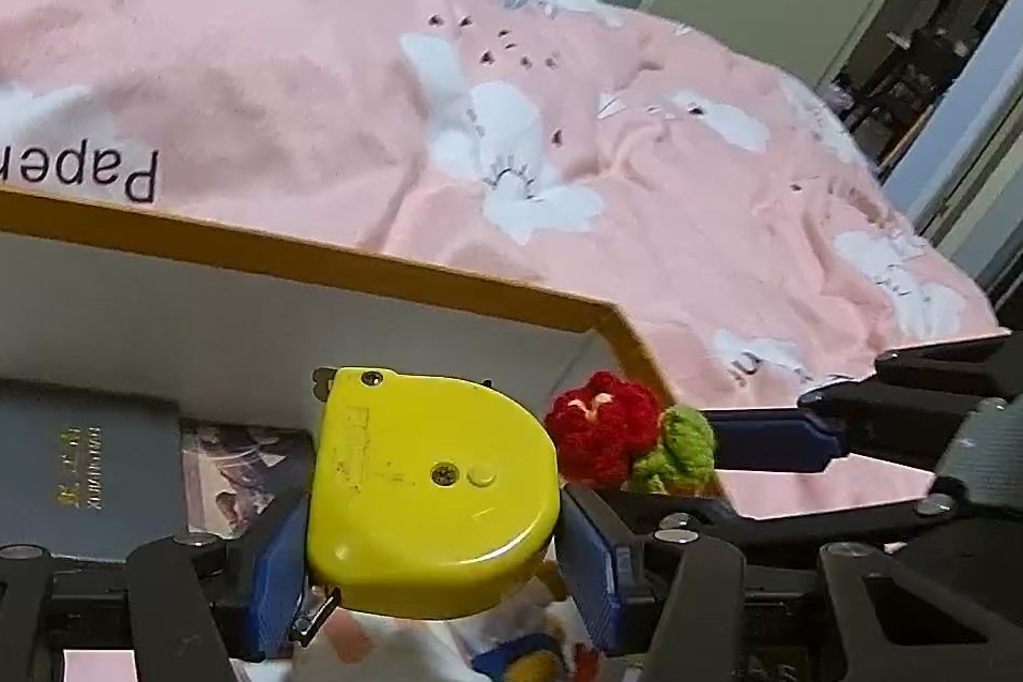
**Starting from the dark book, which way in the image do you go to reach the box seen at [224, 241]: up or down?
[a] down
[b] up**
[b] up

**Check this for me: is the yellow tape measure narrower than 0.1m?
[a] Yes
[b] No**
[a] Yes

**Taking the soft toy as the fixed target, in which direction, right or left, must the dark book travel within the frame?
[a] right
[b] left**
[a] right

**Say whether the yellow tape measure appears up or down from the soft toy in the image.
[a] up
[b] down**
[a] up

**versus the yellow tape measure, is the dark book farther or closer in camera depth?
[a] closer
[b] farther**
[b] farther

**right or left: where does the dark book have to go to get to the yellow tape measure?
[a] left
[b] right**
[b] right

